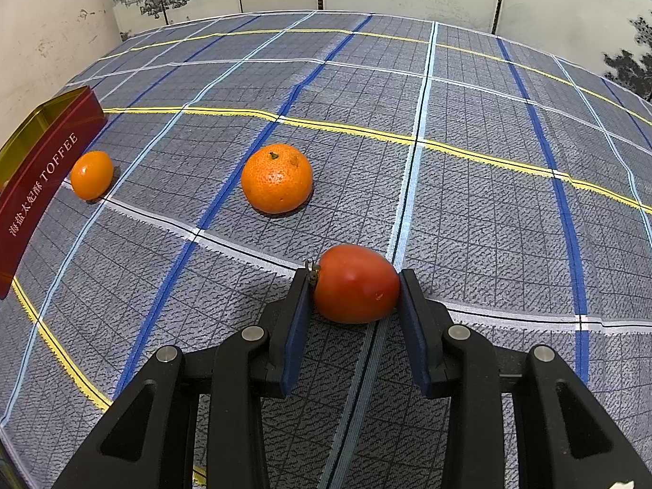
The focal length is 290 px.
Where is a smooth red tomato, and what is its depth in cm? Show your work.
Position in the image: (356, 283)
Edge pixels: (316, 280), (399, 290)
Apparent size = √((399 - 316)² + (290 - 280)²) = 84 px
True size ≈ 3.1 cm
Depth = focal length · true size / apparent size = 290 · 3.1 / 84 = 10.7 cm
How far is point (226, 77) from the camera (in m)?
0.266
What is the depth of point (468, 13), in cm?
61.3
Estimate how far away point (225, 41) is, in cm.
35.2
